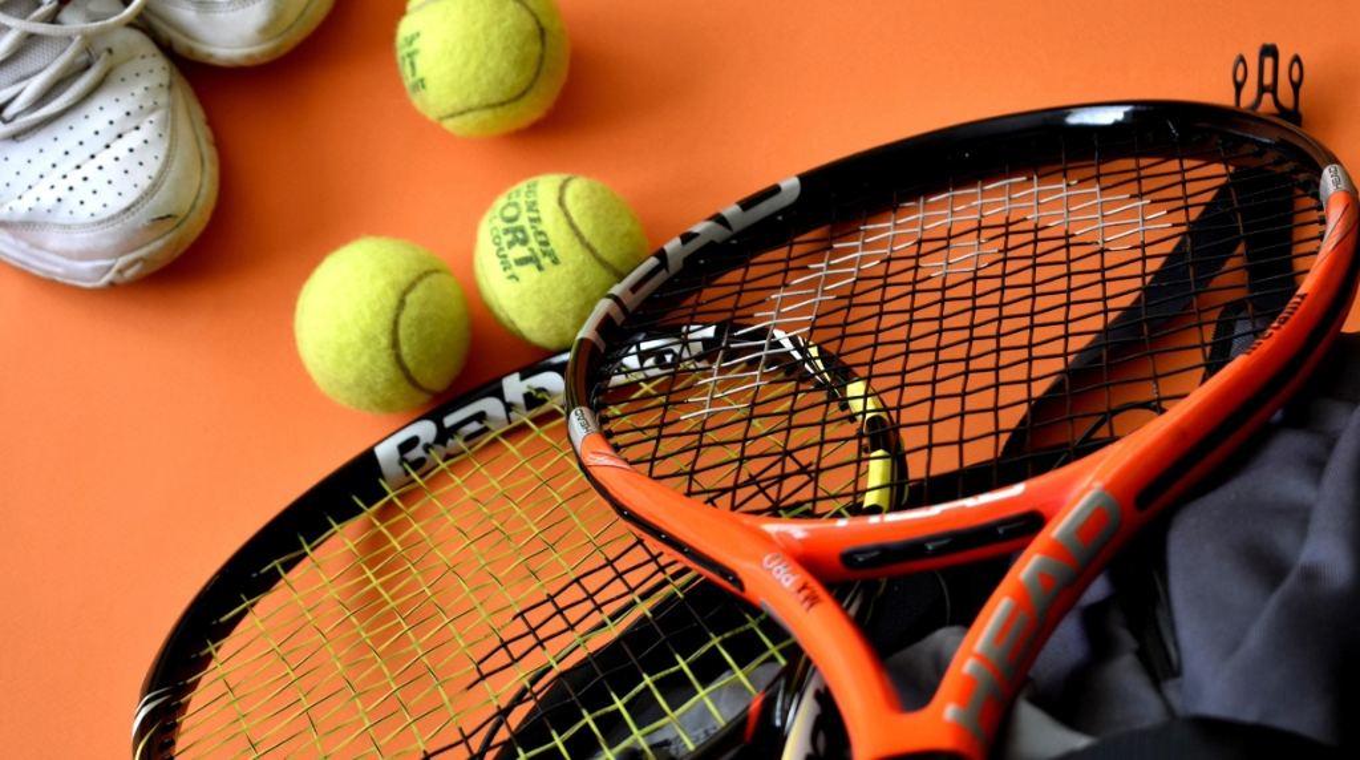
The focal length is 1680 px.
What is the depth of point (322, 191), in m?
0.74
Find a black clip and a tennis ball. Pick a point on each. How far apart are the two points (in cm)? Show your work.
Black clip: pixel (1270, 84), depth ≈ 62.3 cm
Tennis ball: pixel (383, 326), depth ≈ 63.3 cm
Offset across the image ≈ 34.3 cm
Depth offset = 63.3 - 62.3 = 1.0 cm
Distance = sqrt(offset across the image^2 + depth offset^2) = sqrt(34.3^2 + 1.0^2) = 34.3 cm
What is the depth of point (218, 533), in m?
0.68
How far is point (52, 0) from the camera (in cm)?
69.5
